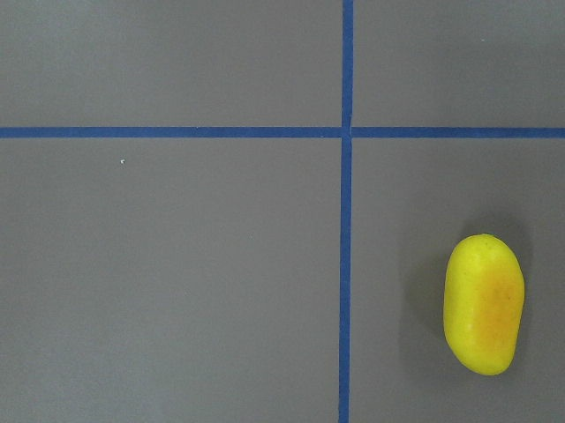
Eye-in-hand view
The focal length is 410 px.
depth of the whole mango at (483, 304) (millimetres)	331
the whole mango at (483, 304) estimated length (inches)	5
